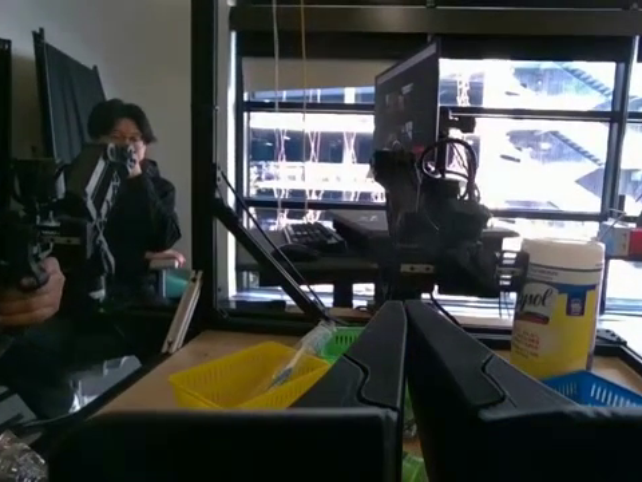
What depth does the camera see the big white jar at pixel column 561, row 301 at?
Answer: Close to 50.1 cm.
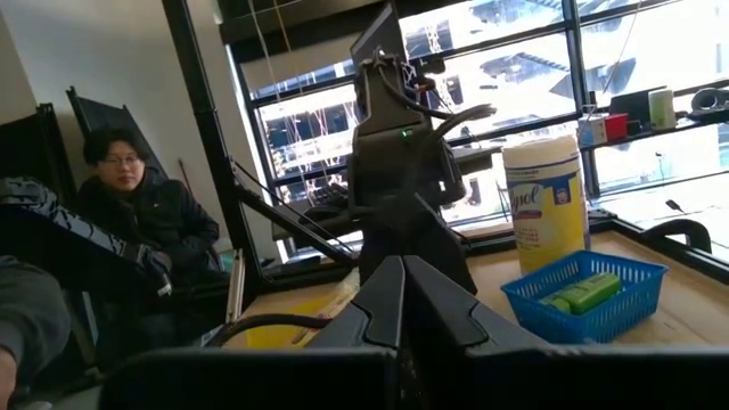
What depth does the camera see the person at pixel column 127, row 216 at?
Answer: Close to 153.7 cm.
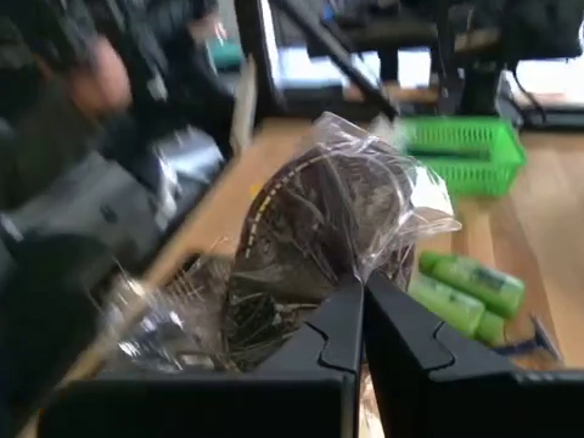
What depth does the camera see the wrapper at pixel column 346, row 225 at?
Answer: Close to 10.8 cm.
